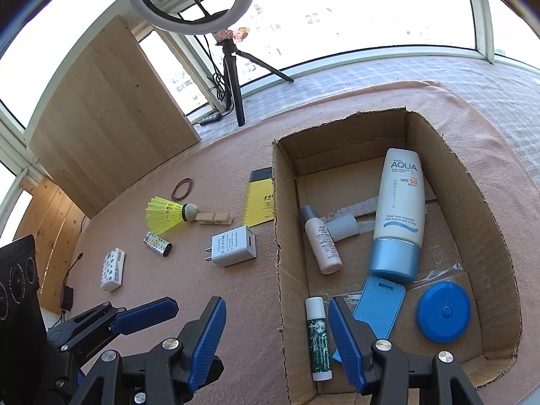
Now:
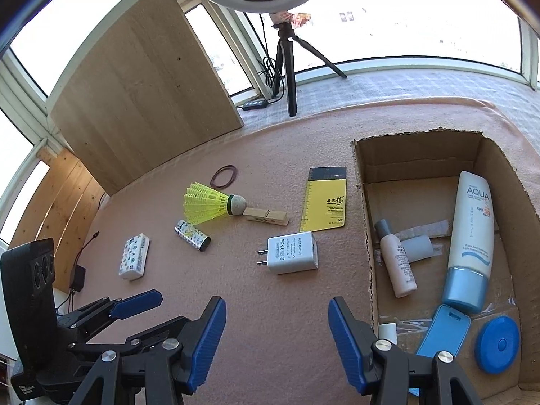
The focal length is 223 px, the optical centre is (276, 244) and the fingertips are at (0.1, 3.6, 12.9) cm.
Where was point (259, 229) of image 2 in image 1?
[209, 230]
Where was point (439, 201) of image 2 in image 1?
[368, 181]
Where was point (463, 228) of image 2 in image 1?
[385, 201]
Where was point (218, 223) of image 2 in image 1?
[178, 230]
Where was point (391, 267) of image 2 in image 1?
[315, 247]
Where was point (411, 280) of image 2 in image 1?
[334, 256]
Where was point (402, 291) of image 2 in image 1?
[324, 267]
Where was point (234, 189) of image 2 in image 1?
[190, 199]
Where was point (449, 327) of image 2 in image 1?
[380, 298]
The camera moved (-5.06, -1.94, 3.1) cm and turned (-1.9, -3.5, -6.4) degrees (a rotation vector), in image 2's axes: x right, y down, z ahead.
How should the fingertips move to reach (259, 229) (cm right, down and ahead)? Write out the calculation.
In image 1: (209, 230)
Lens distortion: too large to triangulate
Depth by eye: about 27.2 cm
Right of the camera = (x - centre x) * depth / focal length = (259 - 276) * 27.2 / 223 = -2.1 cm
Down from the camera = (y - centre y) * depth / focal length = (229 - 244) * 27.2 / 223 = -1.8 cm
Offset = (right, down, depth) - fingertips = (-2.1, -1.8, 27.2) - (0.1, 3.6, 12.9) = (-2.2, -5.4, 14.3) cm
Between the fingers? no
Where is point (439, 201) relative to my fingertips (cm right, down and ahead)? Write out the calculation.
In image 1: (368, 181)
Lens distortion: too large to triangulate
Depth by eye: about 19.0 cm
Right of the camera: about 17.6 cm
Down from the camera: about -4.6 cm
Offset = (right, down, depth) - fingertips = (17.6, -4.6, 19.0) - (0.1, 3.6, 12.9) = (17.5, -8.2, 6.1) cm
Between the fingers? no
